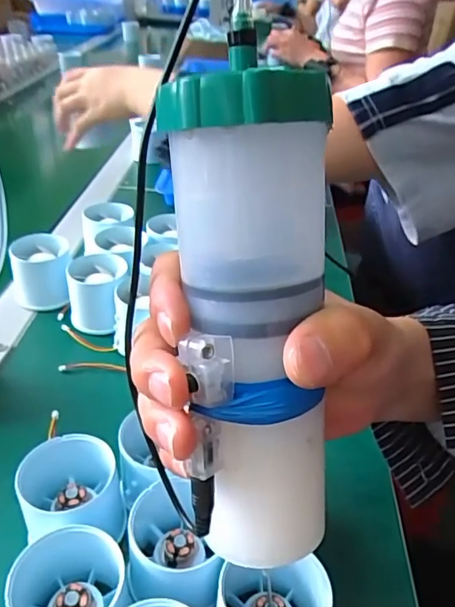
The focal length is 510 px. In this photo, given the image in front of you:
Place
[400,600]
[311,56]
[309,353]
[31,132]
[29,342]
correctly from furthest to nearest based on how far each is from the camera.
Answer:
1. [31,132]
2. [311,56]
3. [29,342]
4. [400,600]
5. [309,353]

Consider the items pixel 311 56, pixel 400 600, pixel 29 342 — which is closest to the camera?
pixel 400 600

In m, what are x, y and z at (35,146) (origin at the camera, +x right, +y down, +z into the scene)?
(-0.595, -0.487, 1.596)

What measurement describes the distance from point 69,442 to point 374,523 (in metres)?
0.193

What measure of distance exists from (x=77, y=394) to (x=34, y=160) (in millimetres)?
1501

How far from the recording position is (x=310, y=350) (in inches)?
6.50

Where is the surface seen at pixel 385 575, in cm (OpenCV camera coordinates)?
(9.1, 15.6, 29.4)

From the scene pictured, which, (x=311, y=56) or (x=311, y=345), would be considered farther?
(x=311, y=56)

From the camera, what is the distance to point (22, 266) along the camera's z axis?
1.479ft

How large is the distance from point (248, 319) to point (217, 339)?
1.3 centimetres

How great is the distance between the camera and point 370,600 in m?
0.280

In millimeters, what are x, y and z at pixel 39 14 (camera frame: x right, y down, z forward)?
(-742, -1140, 2030)

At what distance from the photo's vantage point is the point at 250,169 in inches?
6.34

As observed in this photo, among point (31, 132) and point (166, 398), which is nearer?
point (166, 398)

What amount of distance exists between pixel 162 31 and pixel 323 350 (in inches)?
101.60

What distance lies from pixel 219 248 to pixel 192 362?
1.57 inches

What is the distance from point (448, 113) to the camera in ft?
1.417

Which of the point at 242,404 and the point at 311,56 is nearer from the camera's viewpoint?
the point at 242,404

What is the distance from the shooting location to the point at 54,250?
490 millimetres

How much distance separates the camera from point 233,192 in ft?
0.540

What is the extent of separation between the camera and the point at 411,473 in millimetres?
332

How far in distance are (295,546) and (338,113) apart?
0.385 meters

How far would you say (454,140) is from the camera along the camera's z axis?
44.3 centimetres
